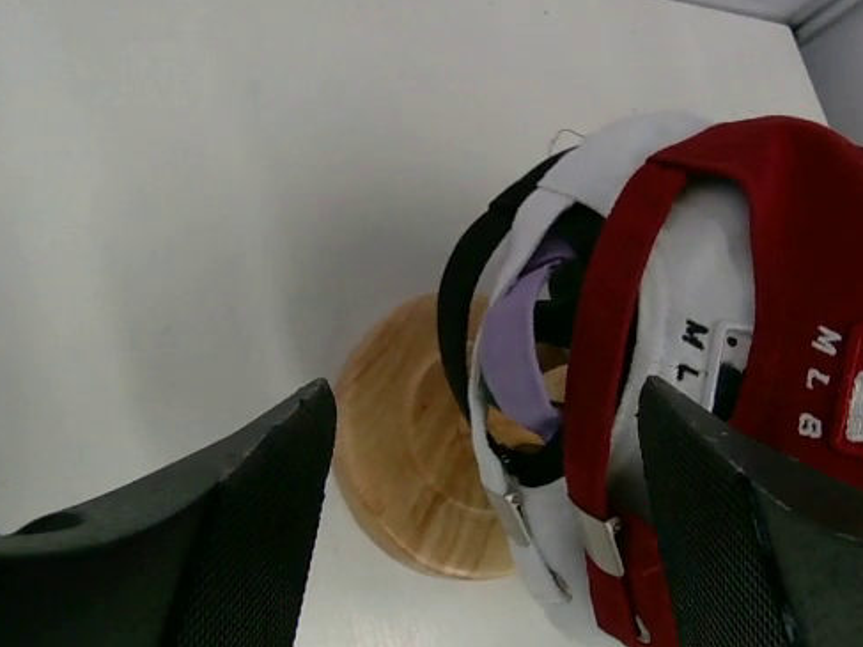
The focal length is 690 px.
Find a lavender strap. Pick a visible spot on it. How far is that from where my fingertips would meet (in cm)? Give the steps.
Where the fingertips would meet: pixel (481, 388), depth ≈ 14.9 cm
Lavender strap: pixel (509, 358), depth ≈ 21.6 cm
Forward = object depth - fingertip depth = 21.6 - 14.9 = 6.7 cm
Right of the fingertips ≈ 0.8 cm
Down from the fingertips ≈ -0.1 cm
Total distance = √(forward² + right² + down²) = √(6.7² + 0.8² + (-0.1)²) = 6.7 cm
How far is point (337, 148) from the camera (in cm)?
40.2
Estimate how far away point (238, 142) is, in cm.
36.9
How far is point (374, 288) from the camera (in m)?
0.388
